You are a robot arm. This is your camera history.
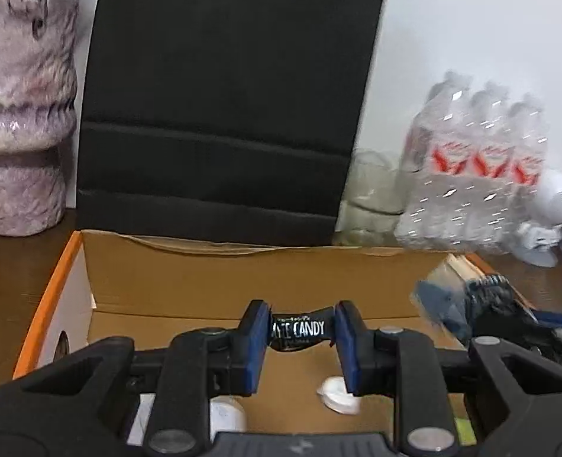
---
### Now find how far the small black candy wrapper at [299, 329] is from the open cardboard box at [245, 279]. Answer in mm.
Around 208 mm

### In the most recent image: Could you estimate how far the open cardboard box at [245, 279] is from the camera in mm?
Around 339 mm

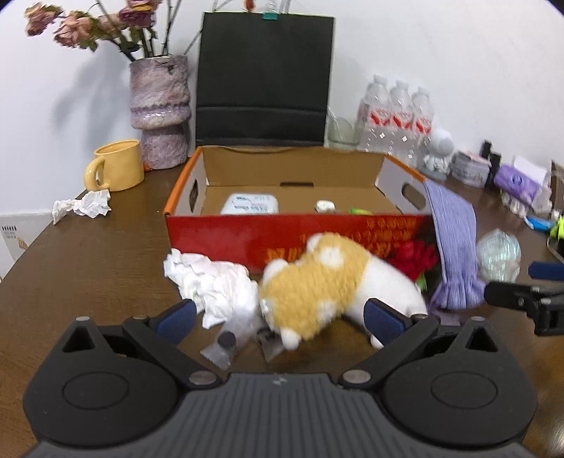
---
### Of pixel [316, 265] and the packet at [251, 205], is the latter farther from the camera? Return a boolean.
True

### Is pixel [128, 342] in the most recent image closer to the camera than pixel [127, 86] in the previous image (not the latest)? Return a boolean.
True

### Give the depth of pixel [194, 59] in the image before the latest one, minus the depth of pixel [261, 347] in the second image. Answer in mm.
168 mm

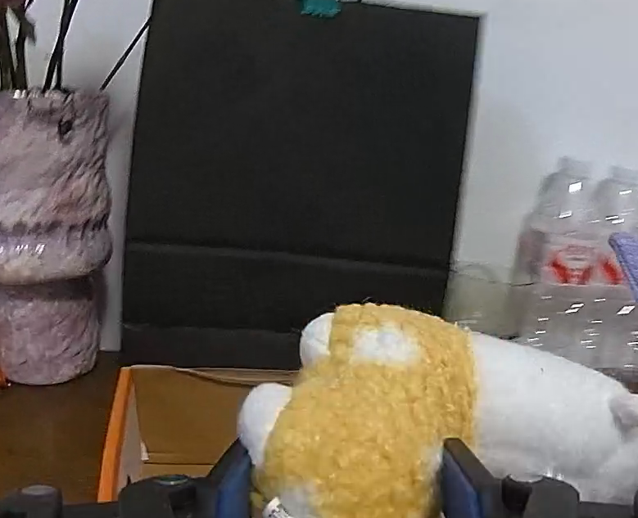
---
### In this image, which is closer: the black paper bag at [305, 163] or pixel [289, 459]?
Pixel [289, 459]

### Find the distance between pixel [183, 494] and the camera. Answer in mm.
Around 101 mm

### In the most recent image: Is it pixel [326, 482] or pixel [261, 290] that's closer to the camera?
Pixel [326, 482]

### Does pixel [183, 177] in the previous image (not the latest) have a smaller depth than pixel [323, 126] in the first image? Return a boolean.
True

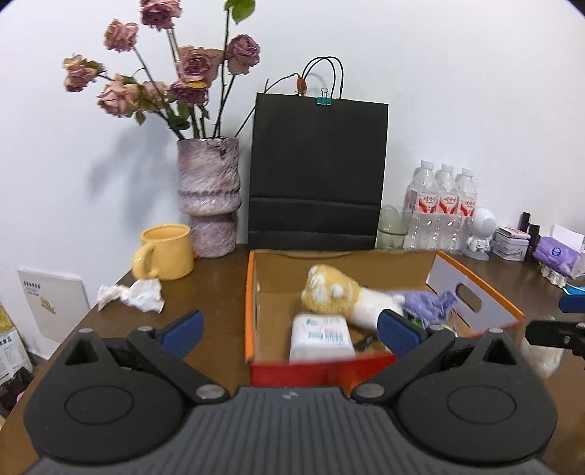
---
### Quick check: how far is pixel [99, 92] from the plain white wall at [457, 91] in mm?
Around 926 mm

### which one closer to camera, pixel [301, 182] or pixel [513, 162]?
Pixel [301, 182]

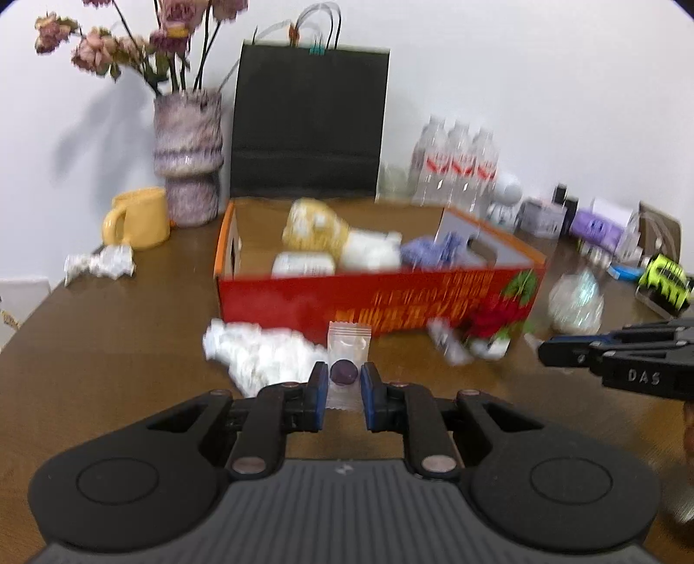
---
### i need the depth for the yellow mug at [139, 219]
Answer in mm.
Around 404 mm

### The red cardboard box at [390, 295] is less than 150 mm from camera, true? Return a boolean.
False

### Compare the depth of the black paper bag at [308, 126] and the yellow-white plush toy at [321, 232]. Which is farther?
The black paper bag

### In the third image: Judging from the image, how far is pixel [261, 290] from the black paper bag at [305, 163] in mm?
Around 101 mm

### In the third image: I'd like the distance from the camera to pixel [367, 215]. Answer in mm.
Around 459 mm

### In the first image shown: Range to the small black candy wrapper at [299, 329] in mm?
Around 134 mm

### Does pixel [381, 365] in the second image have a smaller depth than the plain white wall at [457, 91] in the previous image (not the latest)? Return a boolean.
True

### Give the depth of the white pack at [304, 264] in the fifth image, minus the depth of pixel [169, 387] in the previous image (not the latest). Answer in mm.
248 mm

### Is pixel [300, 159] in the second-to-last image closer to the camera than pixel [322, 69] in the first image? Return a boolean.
False

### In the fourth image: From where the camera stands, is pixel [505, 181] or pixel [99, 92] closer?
Pixel [99, 92]

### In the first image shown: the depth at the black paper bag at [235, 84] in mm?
Around 369 mm

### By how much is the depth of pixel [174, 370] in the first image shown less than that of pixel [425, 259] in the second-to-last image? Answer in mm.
360 mm

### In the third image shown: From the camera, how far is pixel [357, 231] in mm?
Around 461 mm

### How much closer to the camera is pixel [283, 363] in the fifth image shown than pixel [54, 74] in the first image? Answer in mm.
137 mm

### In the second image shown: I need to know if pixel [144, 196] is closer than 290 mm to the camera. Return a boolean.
False

